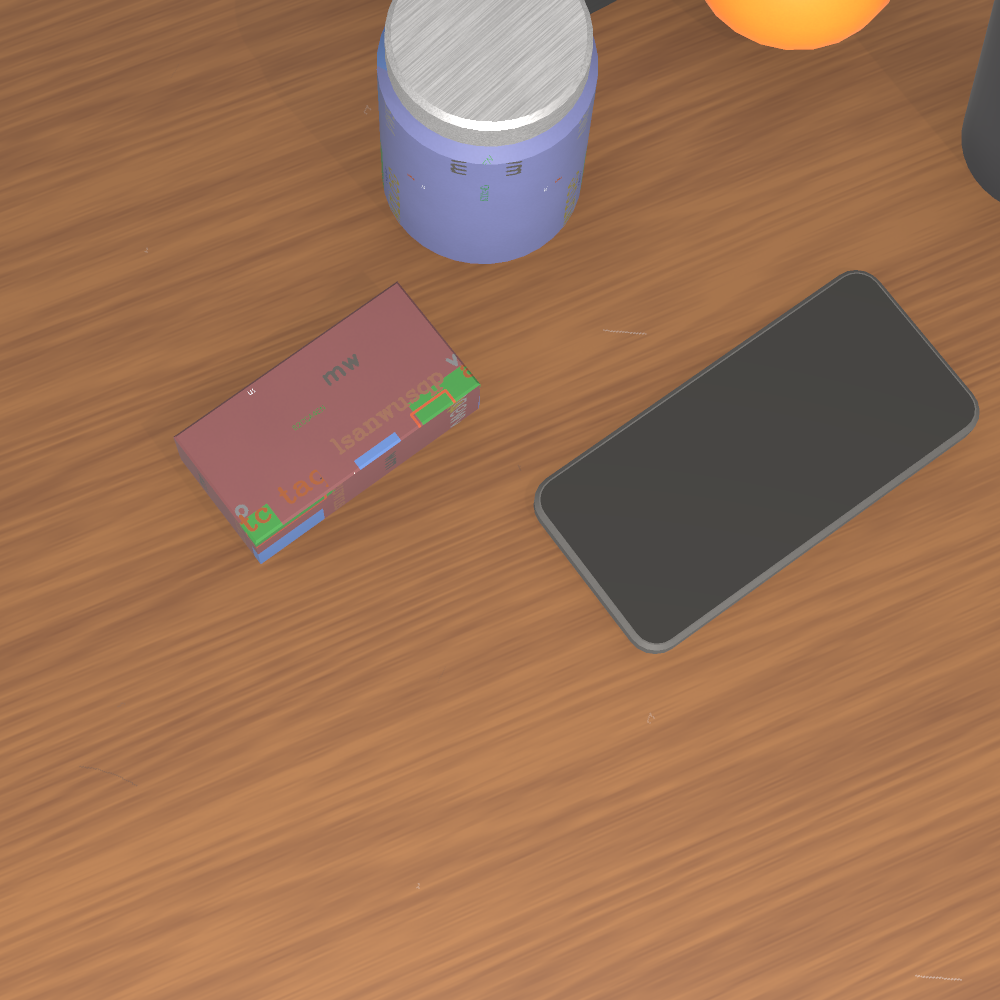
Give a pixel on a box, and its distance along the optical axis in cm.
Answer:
(328, 421), 74.5 cm

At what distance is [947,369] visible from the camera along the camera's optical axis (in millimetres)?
776

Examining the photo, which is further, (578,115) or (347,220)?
(347,220)

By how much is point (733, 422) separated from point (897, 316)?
7.0cm

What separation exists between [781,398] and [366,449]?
0.473 ft

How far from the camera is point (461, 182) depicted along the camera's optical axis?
2.371 ft

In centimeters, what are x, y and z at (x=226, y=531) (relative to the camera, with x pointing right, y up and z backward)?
(-9.2, -1.1, -76.0)

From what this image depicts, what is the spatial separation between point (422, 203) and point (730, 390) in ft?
0.403

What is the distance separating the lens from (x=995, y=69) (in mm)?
735

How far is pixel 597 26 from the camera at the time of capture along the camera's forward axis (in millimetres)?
819

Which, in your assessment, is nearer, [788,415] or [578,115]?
[578,115]

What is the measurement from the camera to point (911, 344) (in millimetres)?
778

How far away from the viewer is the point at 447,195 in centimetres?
73.5

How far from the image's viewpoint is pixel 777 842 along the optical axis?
0.735m

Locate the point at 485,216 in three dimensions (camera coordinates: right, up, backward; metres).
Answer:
(-0.005, 0.094, -0.746)

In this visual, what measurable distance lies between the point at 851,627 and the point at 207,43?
1.017 ft

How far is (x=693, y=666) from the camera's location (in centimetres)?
75.1

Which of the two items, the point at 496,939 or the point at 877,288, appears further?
the point at 877,288
